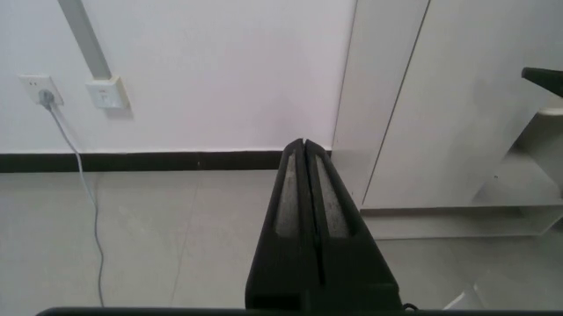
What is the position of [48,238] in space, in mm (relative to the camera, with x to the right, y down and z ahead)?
(-433, 144, 533)

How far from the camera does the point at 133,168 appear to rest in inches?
24.58

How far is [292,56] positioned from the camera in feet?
1.635

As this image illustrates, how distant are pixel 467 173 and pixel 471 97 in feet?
0.468

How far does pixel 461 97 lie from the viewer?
33.6cm

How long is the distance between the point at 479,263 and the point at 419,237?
0.377ft

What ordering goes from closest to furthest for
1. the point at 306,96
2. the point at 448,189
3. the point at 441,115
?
the point at 441,115 < the point at 448,189 < the point at 306,96

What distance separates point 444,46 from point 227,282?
0.461m

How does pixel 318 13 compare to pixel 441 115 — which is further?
pixel 318 13

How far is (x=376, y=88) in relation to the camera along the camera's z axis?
384 millimetres

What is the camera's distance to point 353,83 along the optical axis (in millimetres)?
473

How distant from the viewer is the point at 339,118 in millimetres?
558

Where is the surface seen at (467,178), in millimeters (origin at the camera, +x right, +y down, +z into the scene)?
(287, 26, 438)

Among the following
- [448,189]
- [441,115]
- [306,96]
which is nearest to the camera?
[441,115]

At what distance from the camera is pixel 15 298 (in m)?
0.463

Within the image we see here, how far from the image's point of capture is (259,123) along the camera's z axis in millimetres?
584

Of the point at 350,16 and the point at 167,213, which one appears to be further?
the point at 167,213

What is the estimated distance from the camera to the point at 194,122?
572 mm

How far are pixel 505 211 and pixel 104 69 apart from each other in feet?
2.673

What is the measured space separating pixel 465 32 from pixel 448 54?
0.024 m

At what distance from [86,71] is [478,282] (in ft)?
2.565

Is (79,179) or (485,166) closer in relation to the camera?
(485,166)

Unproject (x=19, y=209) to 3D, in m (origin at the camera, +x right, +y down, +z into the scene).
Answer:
(-0.521, 0.095, 0.569)
